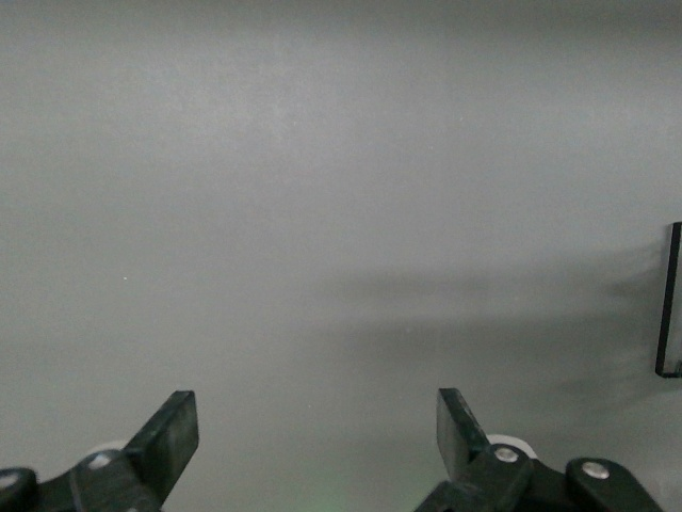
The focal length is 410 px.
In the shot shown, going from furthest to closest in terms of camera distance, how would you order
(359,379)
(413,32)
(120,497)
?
(359,379), (413,32), (120,497)

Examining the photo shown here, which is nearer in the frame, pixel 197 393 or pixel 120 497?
pixel 120 497

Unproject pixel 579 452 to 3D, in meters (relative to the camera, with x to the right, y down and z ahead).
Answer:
(0.359, 0.294, 0.626)

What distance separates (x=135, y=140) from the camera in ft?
1.737

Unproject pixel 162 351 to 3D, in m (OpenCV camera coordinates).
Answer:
(-0.260, 0.130, 0.587)

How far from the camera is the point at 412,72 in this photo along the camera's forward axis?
0.516 m

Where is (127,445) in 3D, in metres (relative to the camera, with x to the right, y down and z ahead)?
(-0.061, 0.052, 0.116)

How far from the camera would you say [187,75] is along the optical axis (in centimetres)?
51.4

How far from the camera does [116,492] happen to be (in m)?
0.089

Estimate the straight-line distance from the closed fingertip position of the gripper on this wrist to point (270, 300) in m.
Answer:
0.420

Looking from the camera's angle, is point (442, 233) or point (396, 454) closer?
point (442, 233)

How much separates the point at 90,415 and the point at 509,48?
2.525ft

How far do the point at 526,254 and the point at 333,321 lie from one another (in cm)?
28.3

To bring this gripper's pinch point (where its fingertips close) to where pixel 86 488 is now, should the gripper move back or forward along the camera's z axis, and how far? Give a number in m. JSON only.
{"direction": "back", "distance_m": 0.069}

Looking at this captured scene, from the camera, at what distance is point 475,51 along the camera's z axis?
1.678ft

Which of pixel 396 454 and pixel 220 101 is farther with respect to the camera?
pixel 396 454

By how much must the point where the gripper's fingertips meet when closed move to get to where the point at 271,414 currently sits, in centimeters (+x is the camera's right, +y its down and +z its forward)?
(-9.8, 16.5, 44.4)

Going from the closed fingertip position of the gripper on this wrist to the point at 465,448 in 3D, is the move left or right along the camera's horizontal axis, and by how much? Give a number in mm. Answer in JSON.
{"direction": "right", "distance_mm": 44}

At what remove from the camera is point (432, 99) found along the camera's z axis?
52.2cm

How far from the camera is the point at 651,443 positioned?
0.623m

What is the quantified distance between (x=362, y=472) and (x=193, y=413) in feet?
1.829

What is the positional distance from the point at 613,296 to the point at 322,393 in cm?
43.6

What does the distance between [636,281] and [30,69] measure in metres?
0.846

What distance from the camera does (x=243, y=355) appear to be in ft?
1.934

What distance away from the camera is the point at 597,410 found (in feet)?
2.006

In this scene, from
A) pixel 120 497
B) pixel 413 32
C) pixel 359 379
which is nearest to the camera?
pixel 120 497

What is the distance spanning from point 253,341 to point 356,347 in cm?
14.7
